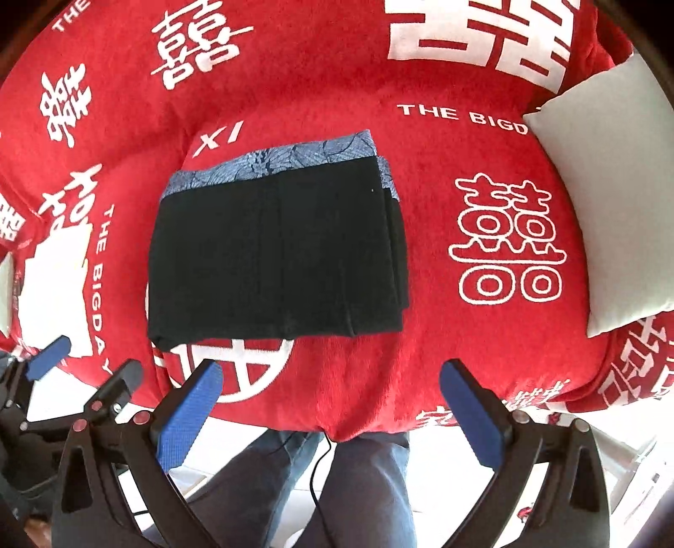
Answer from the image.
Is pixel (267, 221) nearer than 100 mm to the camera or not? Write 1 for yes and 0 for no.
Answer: 0
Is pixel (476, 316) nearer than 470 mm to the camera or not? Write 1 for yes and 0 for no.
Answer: 1
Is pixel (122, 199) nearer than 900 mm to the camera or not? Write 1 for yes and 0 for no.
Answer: 1
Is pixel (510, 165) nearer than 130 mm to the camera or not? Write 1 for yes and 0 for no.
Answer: 0
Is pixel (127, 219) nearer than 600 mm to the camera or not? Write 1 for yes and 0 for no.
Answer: 1
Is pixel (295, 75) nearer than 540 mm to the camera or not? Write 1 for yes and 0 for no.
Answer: 1
